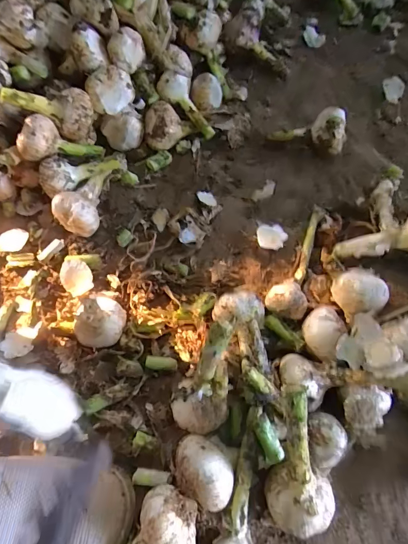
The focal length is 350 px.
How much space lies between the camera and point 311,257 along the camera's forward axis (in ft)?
1.410

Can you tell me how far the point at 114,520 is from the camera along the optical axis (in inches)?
12.04

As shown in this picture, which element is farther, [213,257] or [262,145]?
[262,145]

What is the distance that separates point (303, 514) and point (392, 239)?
0.295 metres

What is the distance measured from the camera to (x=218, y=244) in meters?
0.443

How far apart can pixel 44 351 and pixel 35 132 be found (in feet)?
0.821

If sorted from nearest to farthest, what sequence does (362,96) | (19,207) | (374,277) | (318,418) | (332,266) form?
1. (318,418)
2. (374,277)
3. (332,266)
4. (19,207)
5. (362,96)

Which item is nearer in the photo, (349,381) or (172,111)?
(349,381)

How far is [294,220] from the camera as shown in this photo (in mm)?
449

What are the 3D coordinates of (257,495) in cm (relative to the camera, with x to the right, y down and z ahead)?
(5.1, 21.3, 32.9)

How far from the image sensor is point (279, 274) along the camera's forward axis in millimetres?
422

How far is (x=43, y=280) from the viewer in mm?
427

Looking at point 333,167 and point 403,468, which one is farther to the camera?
point 333,167

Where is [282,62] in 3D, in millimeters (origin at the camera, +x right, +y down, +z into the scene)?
(123, -328, 541)

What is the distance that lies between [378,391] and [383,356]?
0.037 m

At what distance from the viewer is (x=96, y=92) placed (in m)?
0.427

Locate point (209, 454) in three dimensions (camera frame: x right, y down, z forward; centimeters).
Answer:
(0.5, 16.0, 30.4)

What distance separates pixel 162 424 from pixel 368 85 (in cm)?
57.2

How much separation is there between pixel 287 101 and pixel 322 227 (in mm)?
220

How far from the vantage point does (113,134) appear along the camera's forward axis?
1.571 feet

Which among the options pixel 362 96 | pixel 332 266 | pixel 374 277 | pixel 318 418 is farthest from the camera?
pixel 362 96

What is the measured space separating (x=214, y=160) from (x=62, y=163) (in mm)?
202

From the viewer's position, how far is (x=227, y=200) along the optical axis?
46.7cm
